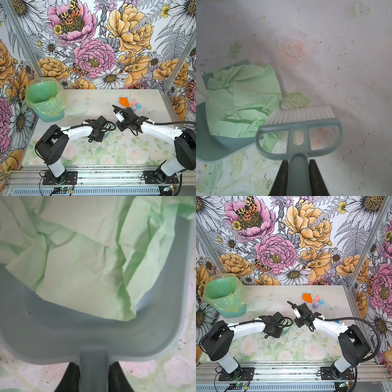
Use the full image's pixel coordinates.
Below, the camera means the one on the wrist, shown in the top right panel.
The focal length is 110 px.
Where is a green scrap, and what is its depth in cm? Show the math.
Position in the image: (243, 101)
Endpoints: (242, 64), (244, 137)
Apparent size = √((244 − 242)² + (137 − 64)²) = 73 px
Actual size ≈ 10.5 cm
Depth = focal length × actual size / apparent size = 110 × 10.5 / 73 = 15.8 cm
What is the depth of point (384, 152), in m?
0.178
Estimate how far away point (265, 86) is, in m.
0.175
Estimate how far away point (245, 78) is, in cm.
17.1
